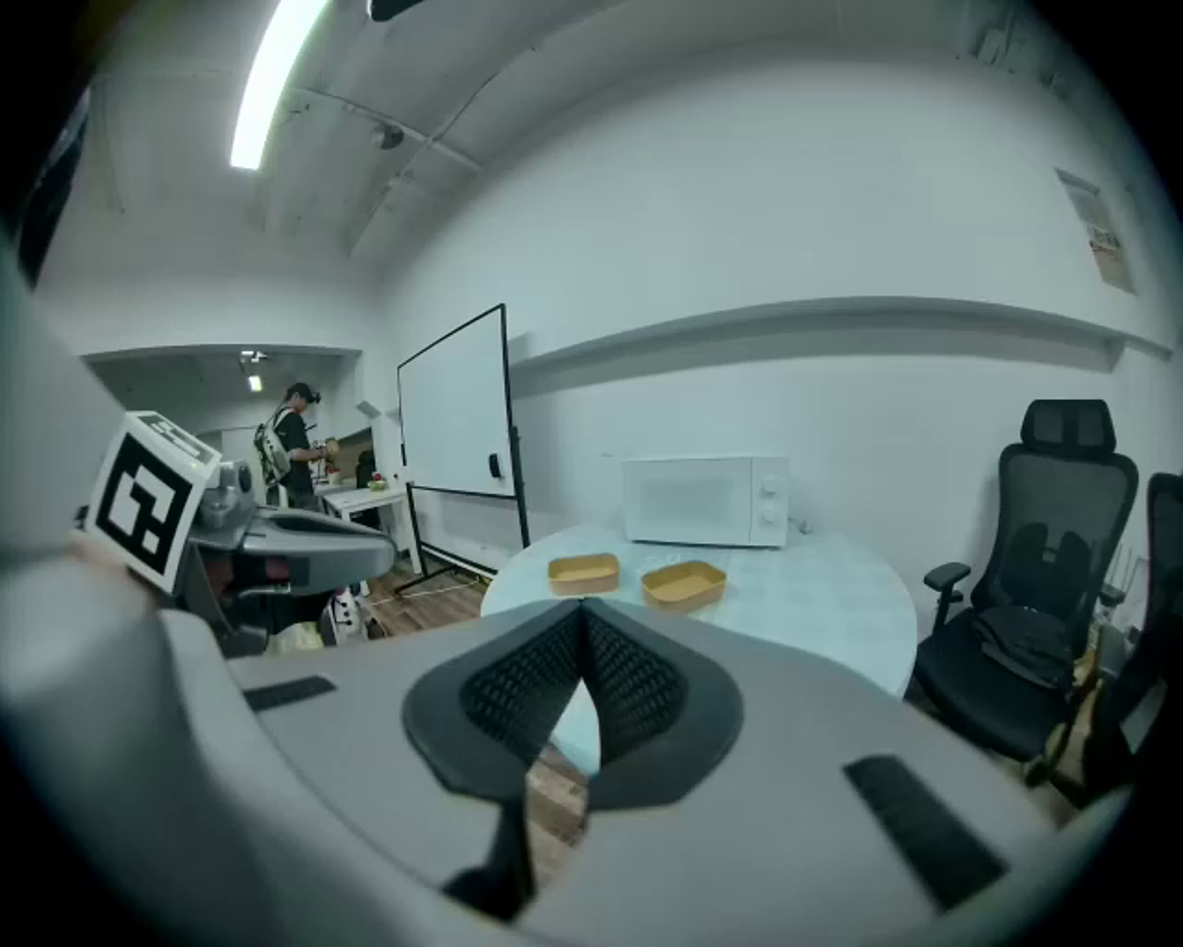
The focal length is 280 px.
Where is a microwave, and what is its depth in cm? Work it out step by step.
Location: (712, 502)
Edge pixels: (625, 501), (786, 501)
Apparent span = 786 - 625 = 161 px
True span ~ 44.1 cm
Depth = focal length * true span / apparent span = 280 * 44.1 / 161 = 76.7 cm
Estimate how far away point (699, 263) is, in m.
0.823
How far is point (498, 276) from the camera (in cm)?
133.9
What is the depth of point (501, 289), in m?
1.331
